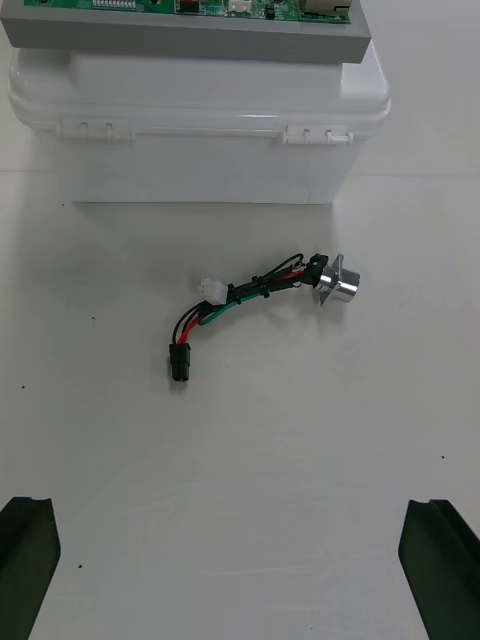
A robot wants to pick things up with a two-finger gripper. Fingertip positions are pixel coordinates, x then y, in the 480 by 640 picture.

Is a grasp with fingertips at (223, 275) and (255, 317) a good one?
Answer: Yes

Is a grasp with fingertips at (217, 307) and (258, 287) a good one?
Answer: No

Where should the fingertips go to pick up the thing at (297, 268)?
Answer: [[234, 272], [259, 316]]

